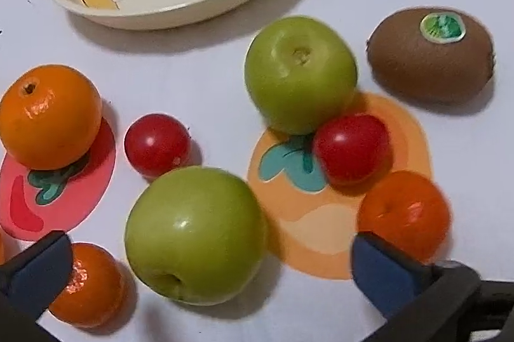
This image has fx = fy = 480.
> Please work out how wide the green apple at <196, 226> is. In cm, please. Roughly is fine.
5 cm
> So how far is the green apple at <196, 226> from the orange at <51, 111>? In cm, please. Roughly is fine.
10 cm
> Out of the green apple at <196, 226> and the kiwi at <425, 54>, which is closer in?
the green apple
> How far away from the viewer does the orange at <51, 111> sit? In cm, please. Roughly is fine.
23 cm
